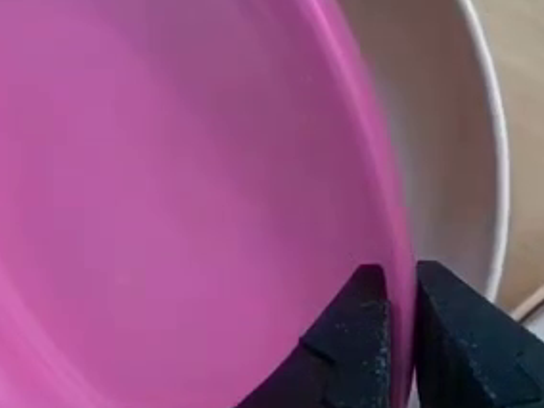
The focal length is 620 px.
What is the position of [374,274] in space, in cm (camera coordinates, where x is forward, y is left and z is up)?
(9.8, -1.6, -1.1)

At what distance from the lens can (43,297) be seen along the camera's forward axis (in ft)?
0.580

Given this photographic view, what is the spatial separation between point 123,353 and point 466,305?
0.344 ft

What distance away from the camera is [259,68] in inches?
4.57

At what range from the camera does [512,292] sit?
6.23 inches

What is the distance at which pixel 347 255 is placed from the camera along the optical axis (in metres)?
0.113

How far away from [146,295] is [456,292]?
0.087 metres

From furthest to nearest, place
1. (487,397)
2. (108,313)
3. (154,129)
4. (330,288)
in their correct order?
(108,313) > (154,129) > (330,288) > (487,397)

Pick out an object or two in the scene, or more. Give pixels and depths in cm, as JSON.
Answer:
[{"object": "off-white plate", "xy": [462, 127], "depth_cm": 15.8}]

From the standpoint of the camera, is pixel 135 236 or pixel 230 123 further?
pixel 135 236

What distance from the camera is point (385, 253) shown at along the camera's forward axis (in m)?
0.097

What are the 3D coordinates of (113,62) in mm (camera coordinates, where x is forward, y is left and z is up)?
(141, 35, 32)

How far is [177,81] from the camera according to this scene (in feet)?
0.435

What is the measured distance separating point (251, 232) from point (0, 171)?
8.0 centimetres

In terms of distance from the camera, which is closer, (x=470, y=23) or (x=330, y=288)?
(x=330, y=288)

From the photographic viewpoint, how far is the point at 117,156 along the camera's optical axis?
5.86 inches

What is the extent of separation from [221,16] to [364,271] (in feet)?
0.183

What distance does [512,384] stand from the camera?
2.47 inches
